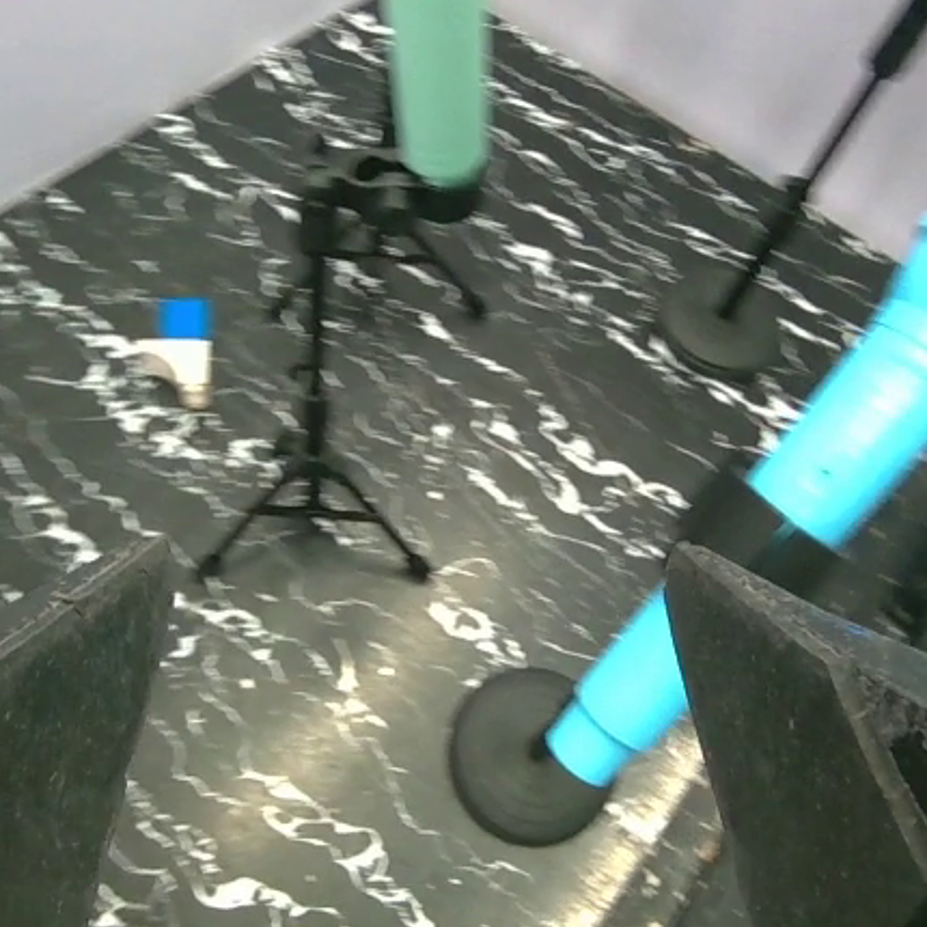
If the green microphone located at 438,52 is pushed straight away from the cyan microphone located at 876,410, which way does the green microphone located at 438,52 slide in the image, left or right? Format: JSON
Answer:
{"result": "left"}
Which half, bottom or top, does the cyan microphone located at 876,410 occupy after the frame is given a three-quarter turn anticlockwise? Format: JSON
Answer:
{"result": "bottom"}
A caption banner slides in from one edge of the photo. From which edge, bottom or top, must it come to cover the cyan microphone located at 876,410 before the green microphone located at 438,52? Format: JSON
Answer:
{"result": "bottom"}
